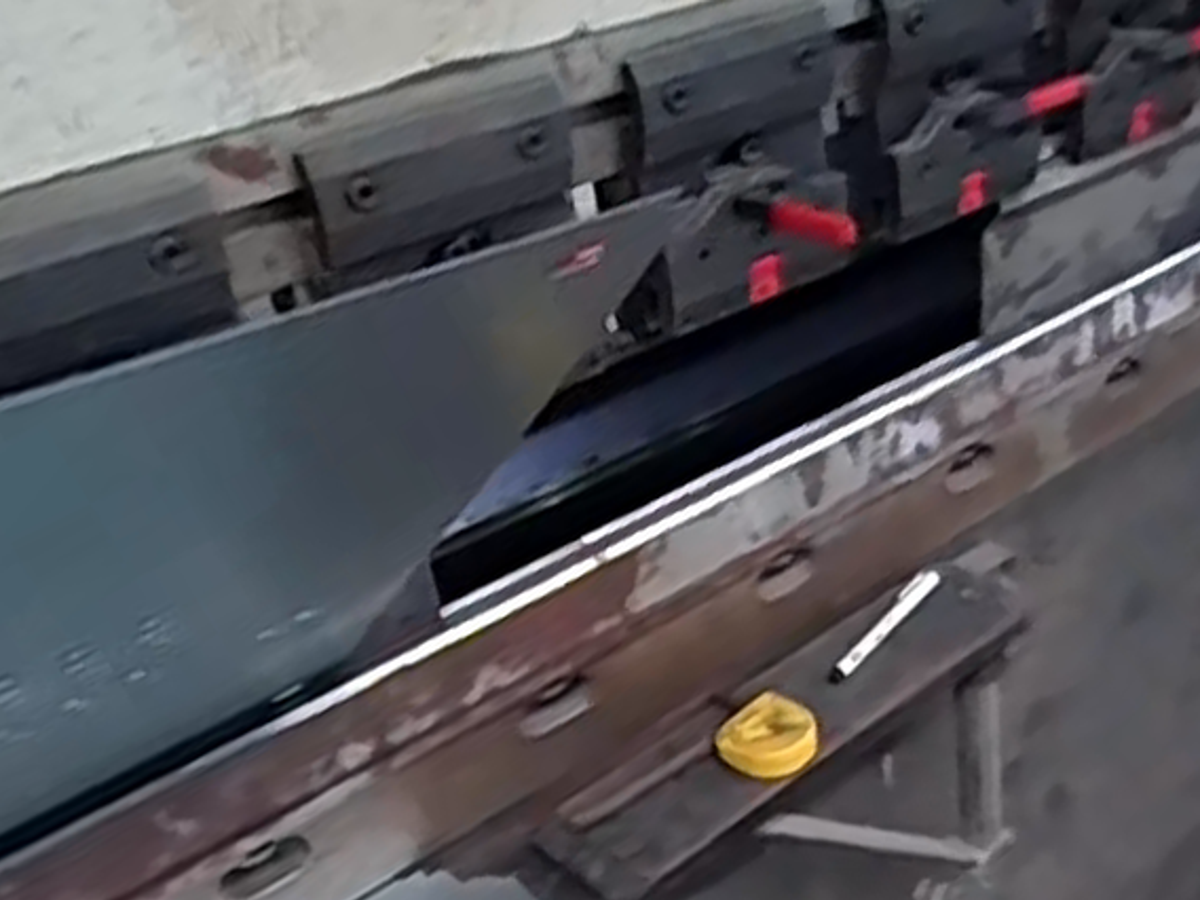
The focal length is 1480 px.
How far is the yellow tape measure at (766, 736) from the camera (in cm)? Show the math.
Opposite edges: (713, 739), (819, 739)
Real size ≈ 7.1 cm
Size in pixels = 819 - 713 = 106 px
Distance from the camera = focal length × real size / size in pixels = 1480 × 7.1 / 106 = 99.1 cm
